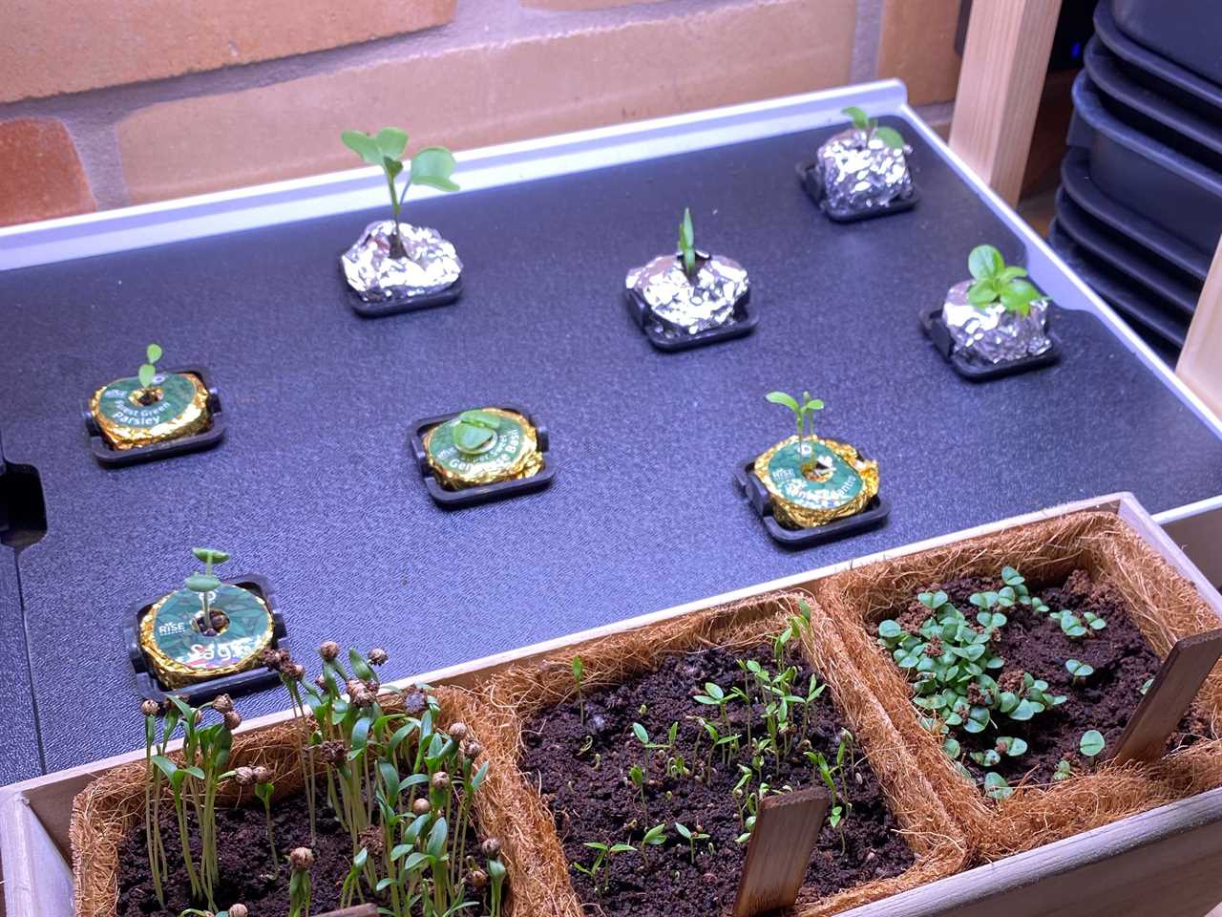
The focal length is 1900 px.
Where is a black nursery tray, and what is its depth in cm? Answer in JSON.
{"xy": [806, 535], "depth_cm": 67.6}
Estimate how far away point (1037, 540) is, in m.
0.626
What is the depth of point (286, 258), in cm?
80.7
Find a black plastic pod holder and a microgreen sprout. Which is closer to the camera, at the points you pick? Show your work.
Black plastic pod holder: pixel (221, 681), depth ≈ 62.8 cm
Microgreen sprout: pixel (392, 166), depth ≈ 75.1 cm
Compare the depths: 62.8 < 75.1
Closer: black plastic pod holder
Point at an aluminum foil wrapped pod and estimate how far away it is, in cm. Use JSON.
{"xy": [400, 271], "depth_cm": 77.5}
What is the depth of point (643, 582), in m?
0.667
